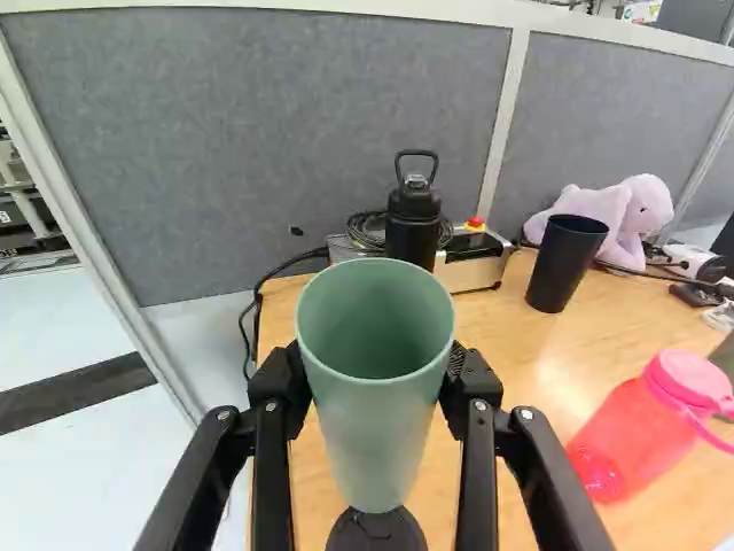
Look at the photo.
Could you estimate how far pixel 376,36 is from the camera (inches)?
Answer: ~18.7 inches
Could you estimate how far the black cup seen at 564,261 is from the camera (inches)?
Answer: ~18.0 inches
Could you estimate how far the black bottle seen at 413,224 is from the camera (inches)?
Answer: ~13.5 inches
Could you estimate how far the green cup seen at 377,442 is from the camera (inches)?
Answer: ~4.9 inches
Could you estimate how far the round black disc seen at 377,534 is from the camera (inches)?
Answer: ~9.8 inches
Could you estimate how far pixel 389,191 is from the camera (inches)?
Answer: ~25.1 inches
